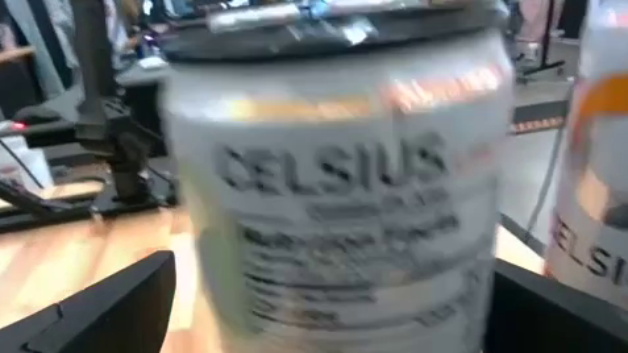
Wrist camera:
In the gripper's own coordinates, how far up or down is the can near x=341, y=106 from its approach axis? [inches]
Answer: Up 1.8 inches.
